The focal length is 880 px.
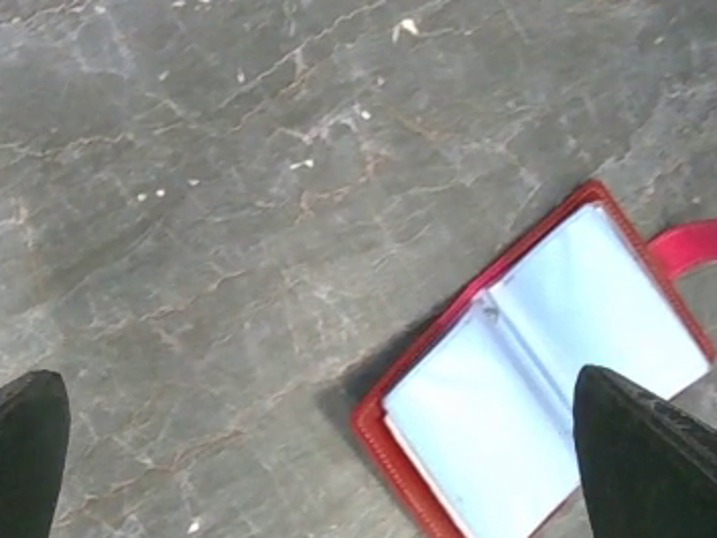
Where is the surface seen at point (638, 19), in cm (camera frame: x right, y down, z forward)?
(12.7, -11.3, 40.2)

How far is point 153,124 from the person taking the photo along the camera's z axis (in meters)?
0.336

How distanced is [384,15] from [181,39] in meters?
0.085

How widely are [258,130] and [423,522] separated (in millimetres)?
177

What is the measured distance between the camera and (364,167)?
363mm

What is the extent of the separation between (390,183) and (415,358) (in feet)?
0.241

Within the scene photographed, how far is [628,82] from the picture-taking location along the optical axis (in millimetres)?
402

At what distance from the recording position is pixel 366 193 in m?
0.364

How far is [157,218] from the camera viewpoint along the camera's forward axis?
0.337 meters

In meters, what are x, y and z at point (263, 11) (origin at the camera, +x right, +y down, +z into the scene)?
(-0.038, -0.102, 0.348)

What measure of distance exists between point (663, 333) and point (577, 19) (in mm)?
144

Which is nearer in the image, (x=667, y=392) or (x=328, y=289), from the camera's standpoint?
(x=328, y=289)

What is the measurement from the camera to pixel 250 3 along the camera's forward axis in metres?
0.346

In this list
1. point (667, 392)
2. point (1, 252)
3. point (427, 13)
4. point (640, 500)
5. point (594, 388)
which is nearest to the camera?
point (640, 500)

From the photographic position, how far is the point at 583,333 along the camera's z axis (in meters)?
0.386

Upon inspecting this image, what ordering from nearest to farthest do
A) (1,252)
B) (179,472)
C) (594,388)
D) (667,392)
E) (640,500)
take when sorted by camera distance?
(640,500) → (594,388) → (1,252) → (179,472) → (667,392)

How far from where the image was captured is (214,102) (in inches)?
13.50

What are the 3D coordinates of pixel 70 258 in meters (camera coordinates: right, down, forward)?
(-0.109, -0.004, 0.327)

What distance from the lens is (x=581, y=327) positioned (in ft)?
1.266

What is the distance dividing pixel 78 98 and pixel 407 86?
0.133m

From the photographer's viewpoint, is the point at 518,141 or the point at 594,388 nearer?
the point at 594,388

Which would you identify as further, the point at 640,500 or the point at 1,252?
the point at 1,252

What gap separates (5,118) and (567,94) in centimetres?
23.5
